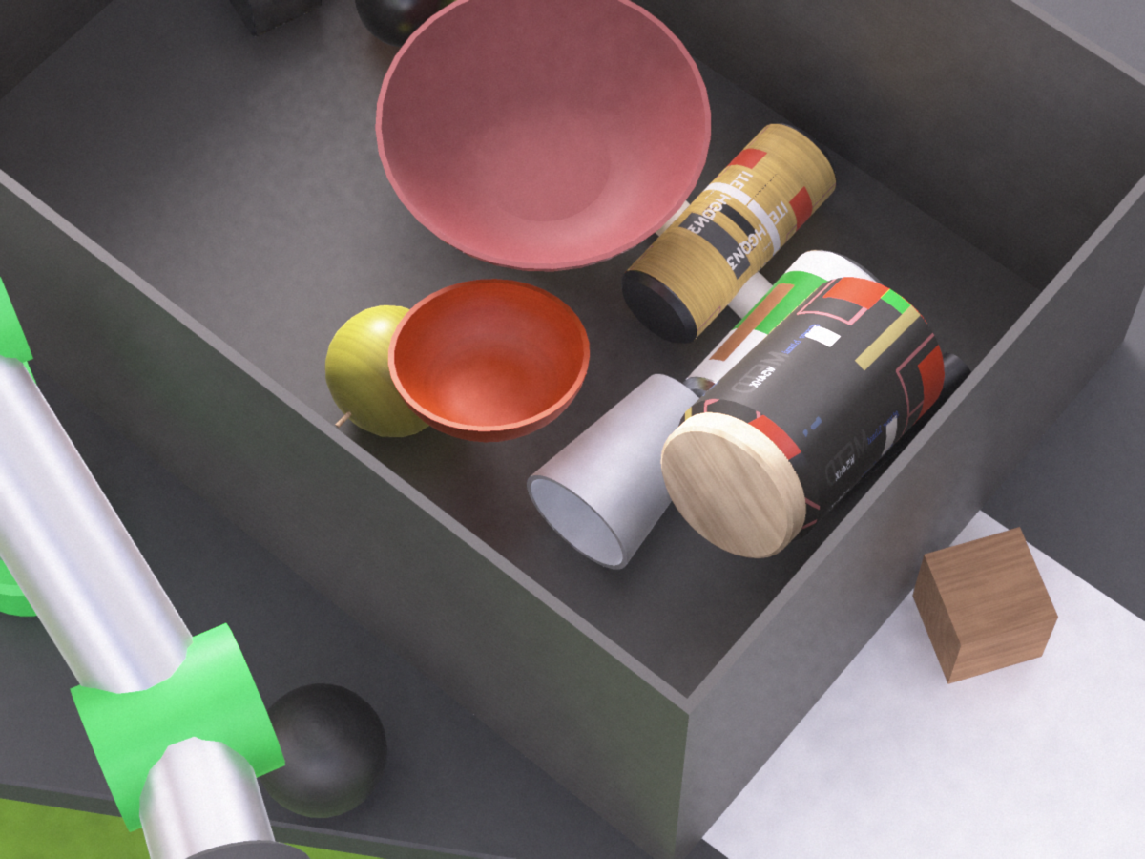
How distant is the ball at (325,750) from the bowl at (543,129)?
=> 1.2 ft.
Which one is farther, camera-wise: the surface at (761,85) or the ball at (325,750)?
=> The surface at (761,85).
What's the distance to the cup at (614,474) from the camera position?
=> 4.3 ft.
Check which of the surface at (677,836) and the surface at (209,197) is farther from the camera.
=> The surface at (209,197).
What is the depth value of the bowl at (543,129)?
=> 4.6 ft.
